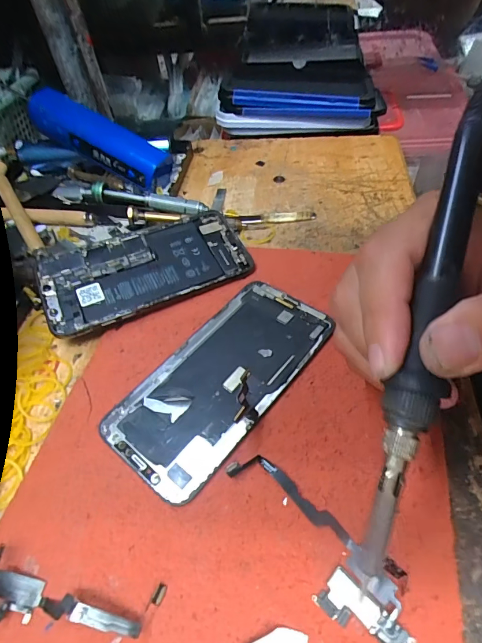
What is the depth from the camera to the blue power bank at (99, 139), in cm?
34.9
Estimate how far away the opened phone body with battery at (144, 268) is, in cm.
27.1
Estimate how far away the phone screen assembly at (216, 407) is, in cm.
22.3
